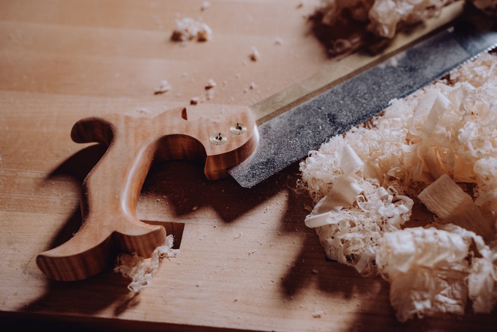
How far away from the viewer does the pile of wood shavings at <143, 265> sit in m? Digits only. Answer: 0.352
Estimate the distance between the camera and the carved handle grip at <130, 178>. I need it in m. Digits only. Answer: 0.363
Guess how far the point at <78, 35> is from the lens. I need it in m. Digits only. Answer: 0.490
Which one is farther, camera-wise: the point at <31, 164> or the point at <386, 244>? Answer: point at <31, 164>
please estimate depth for the point at <316, 149>
I need it in m. Digits only. Answer: 0.393
Estimate how far the carved handle grip at <130, 178> lies from the pile of wood shavings at <143, 265> in the physical scene. I need it in m. Digits only. Answer: 0.050
